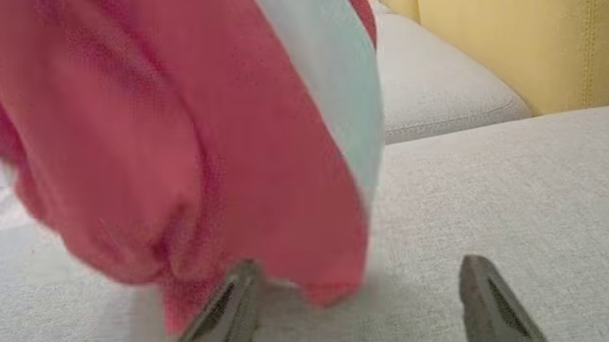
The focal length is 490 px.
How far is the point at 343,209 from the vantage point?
21.4 centimetres

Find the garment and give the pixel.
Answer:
(143, 76)

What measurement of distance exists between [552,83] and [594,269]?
0.47 m

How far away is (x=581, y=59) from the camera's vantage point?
0.59 m

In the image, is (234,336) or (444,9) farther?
(444,9)

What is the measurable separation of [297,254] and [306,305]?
54 mm

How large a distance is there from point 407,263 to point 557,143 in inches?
8.25

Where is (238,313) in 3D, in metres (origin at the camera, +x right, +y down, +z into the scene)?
(-0.012, 0.026, 0.090)

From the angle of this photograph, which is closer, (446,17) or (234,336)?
(234,336)

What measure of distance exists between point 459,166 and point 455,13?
0.82m

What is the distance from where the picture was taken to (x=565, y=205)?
30.2 cm

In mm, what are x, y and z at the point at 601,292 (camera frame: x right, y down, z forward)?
(148, 60, 227)

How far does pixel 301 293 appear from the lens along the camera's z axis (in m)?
0.27

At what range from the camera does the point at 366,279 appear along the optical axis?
0.27 m

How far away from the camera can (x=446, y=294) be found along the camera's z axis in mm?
249

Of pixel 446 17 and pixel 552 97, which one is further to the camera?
pixel 446 17

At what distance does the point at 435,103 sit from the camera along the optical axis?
26.78 inches

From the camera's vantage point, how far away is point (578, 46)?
0.59 meters
